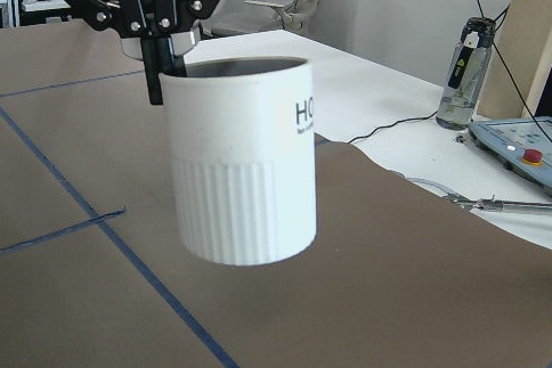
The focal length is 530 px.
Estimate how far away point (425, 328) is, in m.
0.486
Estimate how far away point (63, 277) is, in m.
0.516
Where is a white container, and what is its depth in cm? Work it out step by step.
Pixel: (238, 113)
Opposite edges: (172, 169), (314, 154)
Span in the image = √((314 - 172)² + (169 - 154)²) = 143 px
Actual span ≈ 7.6 cm
Distance from the camera = focal length · actual span / span in the image = 530 · 7.6 / 143 = 28.2 cm
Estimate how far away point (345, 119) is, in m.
1.167
